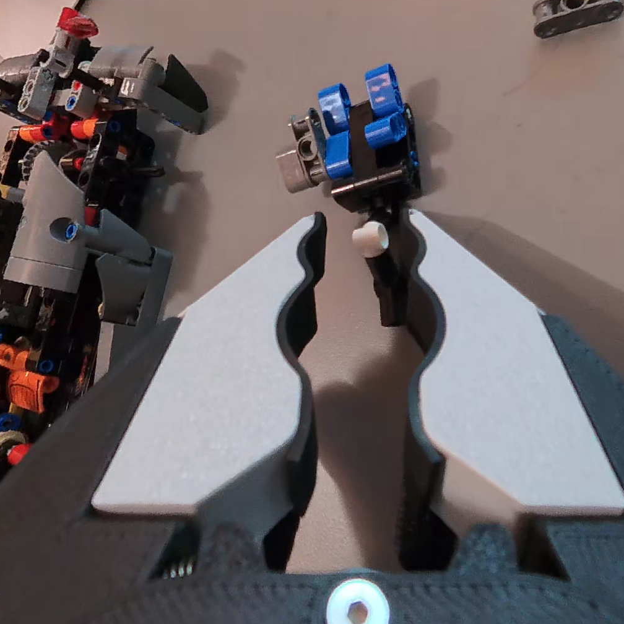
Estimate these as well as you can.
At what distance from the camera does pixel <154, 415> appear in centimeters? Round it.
8
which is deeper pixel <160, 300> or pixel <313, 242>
pixel <160, 300>
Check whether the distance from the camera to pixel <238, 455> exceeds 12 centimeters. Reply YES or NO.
NO
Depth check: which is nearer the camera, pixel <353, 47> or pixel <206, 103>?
pixel <353, 47>
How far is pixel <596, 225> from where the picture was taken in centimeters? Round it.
12
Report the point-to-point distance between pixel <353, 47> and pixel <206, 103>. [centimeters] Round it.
7
